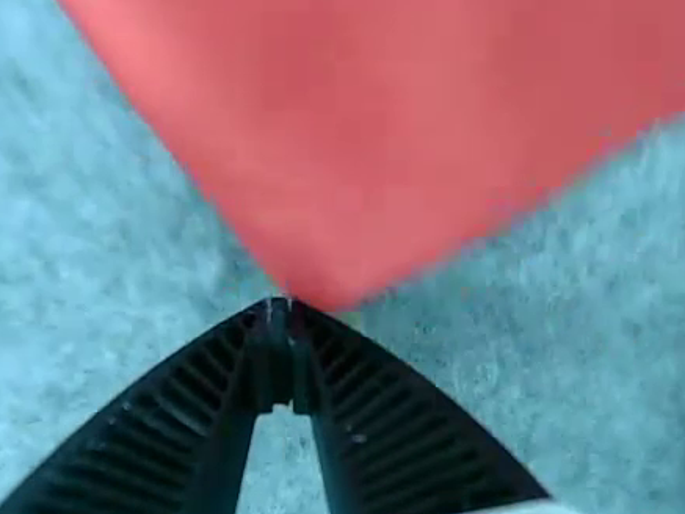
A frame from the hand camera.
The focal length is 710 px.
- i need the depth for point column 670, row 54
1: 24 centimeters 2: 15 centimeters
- 2
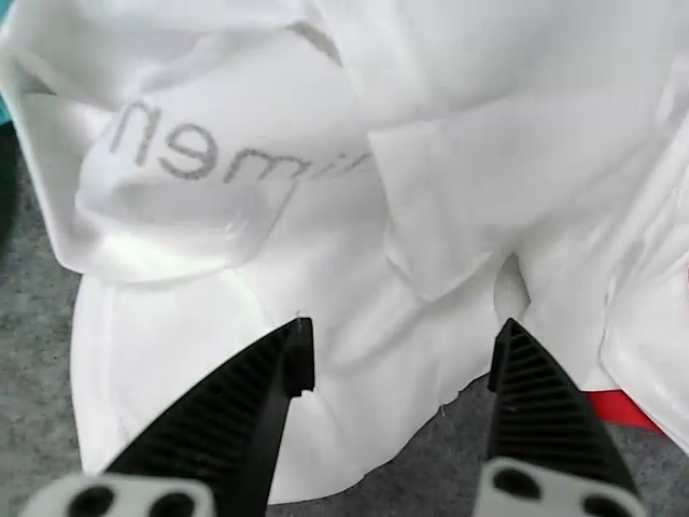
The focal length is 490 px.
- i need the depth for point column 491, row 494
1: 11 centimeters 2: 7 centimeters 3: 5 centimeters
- 2
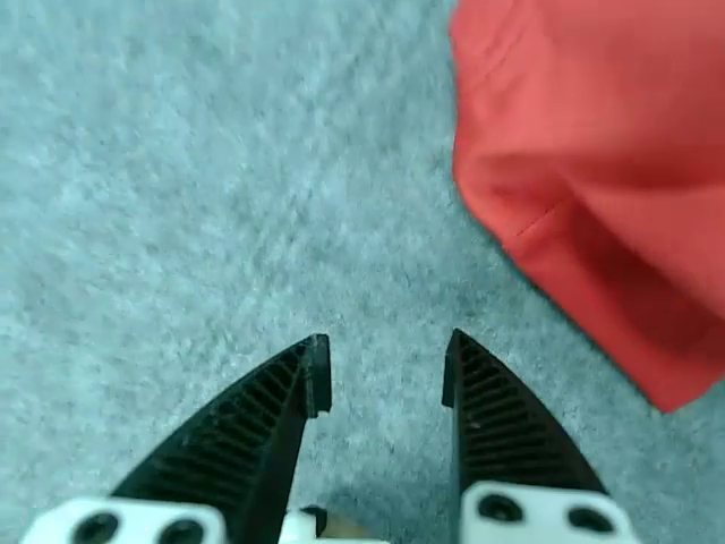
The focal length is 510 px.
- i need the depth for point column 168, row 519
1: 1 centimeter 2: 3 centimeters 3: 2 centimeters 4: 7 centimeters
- 4
